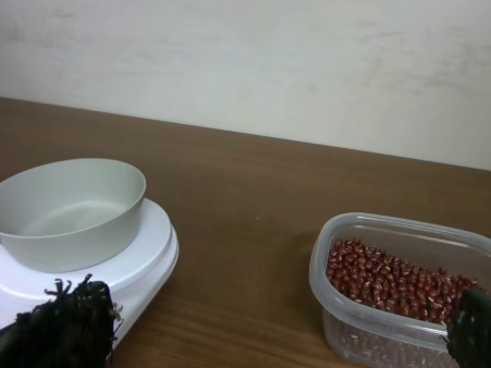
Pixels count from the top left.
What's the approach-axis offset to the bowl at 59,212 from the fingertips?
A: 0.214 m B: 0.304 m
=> A
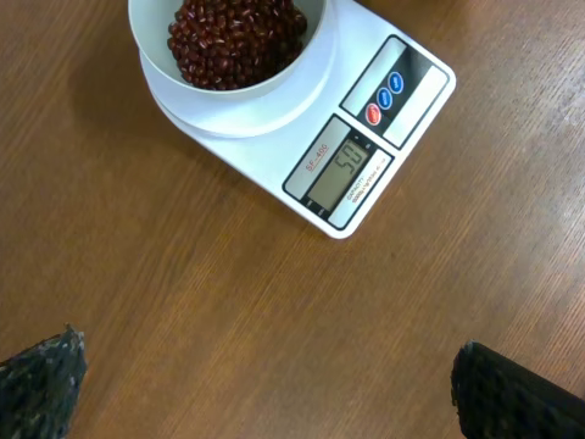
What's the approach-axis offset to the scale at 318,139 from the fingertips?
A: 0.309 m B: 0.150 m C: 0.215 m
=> C
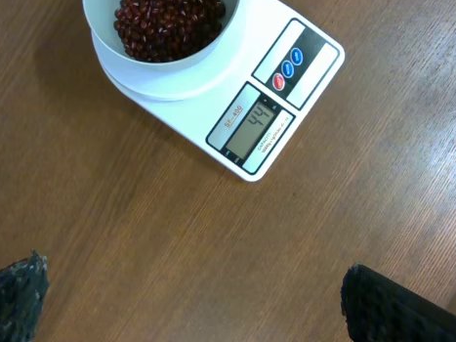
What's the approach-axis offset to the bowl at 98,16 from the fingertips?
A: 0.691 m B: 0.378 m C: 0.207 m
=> C
